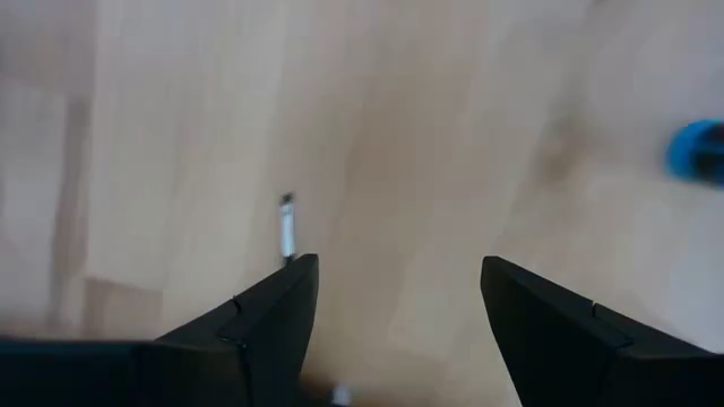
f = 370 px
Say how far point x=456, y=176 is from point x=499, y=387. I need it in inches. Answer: 5.9 inches
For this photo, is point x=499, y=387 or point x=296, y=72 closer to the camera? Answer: point x=296, y=72
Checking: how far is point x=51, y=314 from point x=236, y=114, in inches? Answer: 7.1 inches
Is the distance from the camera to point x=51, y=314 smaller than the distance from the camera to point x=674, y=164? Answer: no
